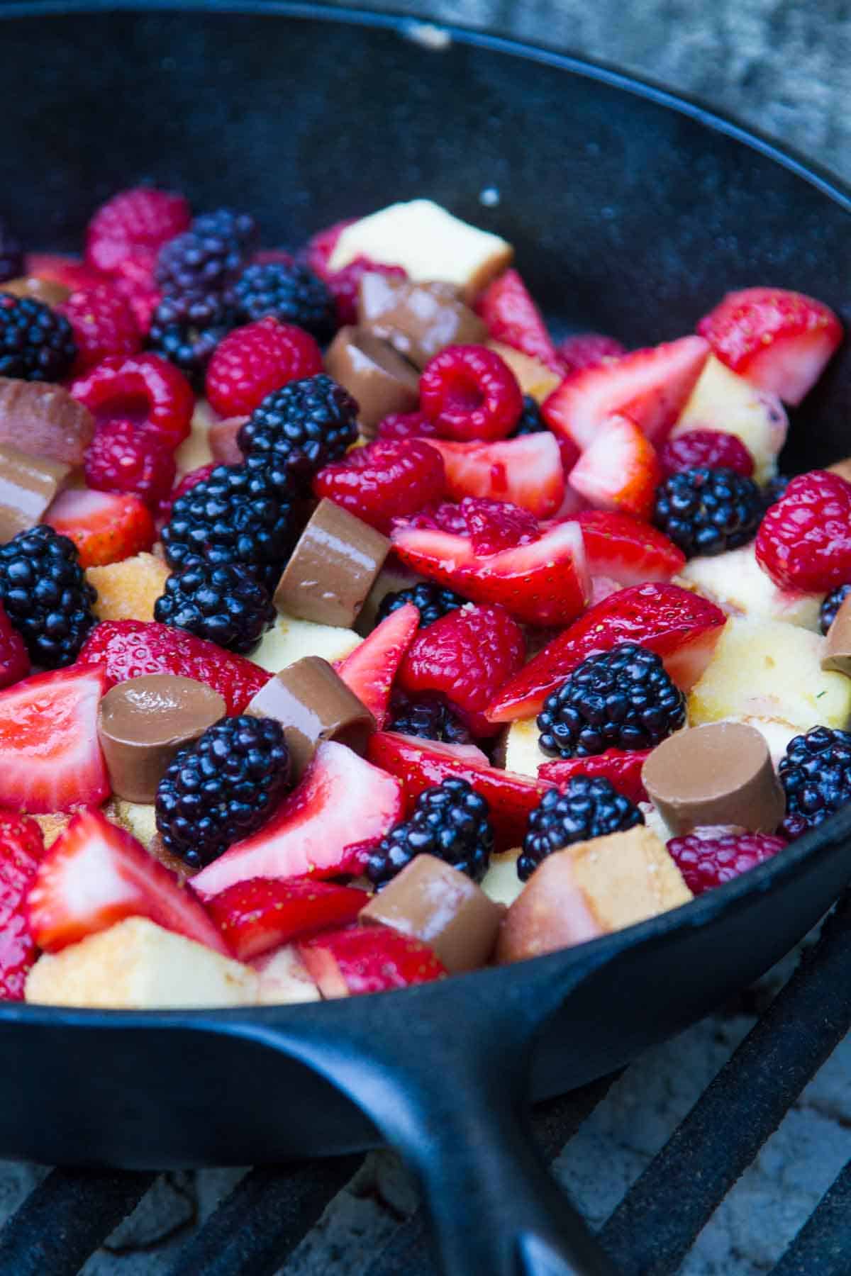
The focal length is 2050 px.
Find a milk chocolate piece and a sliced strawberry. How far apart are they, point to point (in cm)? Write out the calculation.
Milk chocolate piece: pixel (715, 778), depth ~ 28.3 cm
Sliced strawberry: pixel (613, 627), depth ~ 31.1 cm
Difference in the image plane ~ 2.4 cm
Depth difference = 31.1 - 28.3 = 2.8 cm
Distance = sqrt(difference in the image plane**2 + depth difference**2) = sqrt(2.4**2 + 2.8**2) = 3.7 cm
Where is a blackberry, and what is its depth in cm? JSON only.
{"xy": [222, 787], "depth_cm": 28.6}
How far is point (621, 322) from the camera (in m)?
0.406
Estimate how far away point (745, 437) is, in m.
0.368
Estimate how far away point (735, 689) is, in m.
0.319
